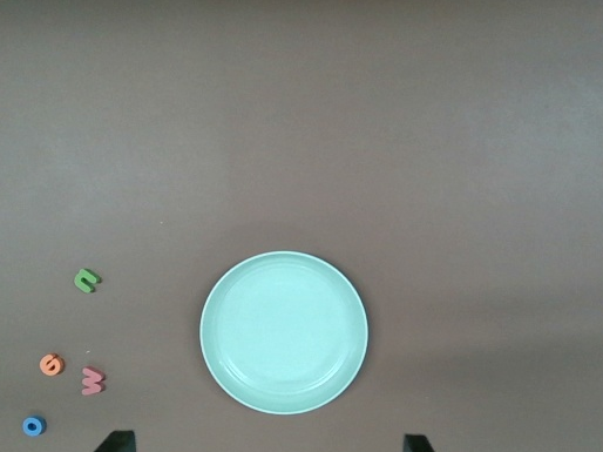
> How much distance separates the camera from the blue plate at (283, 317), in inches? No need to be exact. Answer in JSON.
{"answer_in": 22}
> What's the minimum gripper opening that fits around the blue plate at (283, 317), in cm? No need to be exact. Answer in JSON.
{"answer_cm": 20}
